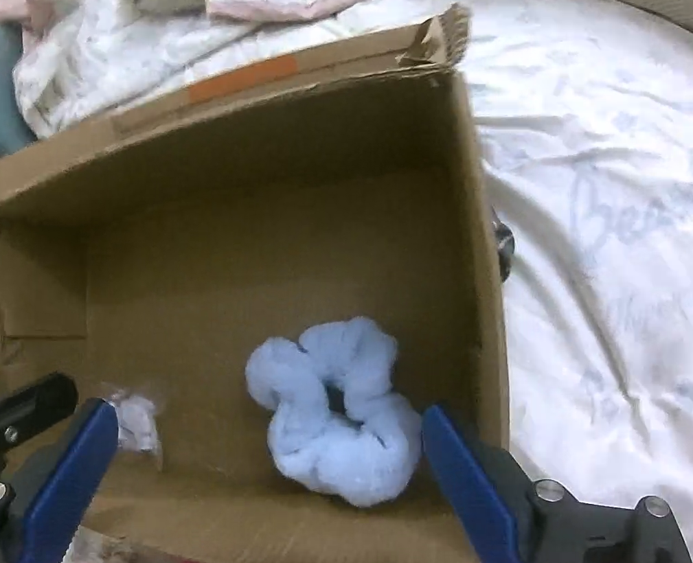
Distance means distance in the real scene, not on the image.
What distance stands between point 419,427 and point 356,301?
0.261ft

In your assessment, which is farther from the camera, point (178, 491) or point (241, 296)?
point (241, 296)

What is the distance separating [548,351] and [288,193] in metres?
0.18

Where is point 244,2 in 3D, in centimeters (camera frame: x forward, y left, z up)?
(48.9, 12.6, 39.6)

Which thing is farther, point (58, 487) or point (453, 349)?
point (453, 349)

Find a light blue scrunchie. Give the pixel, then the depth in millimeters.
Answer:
(332, 412), 208 millimeters

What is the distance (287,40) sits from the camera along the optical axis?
0.49 meters

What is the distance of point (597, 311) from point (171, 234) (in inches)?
11.09

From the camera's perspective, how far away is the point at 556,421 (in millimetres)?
211

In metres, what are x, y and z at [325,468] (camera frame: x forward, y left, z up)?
(0.182, 0.007, -0.086)

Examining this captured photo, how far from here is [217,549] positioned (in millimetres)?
150

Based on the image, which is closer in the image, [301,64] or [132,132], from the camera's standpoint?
[301,64]

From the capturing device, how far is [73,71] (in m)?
0.57

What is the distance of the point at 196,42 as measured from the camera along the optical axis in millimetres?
508

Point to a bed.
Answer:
(655, 227)

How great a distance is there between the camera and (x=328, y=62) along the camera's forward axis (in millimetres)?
297

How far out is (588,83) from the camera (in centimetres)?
29.7

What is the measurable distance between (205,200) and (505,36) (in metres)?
0.33

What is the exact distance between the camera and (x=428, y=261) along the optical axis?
0.757 feet
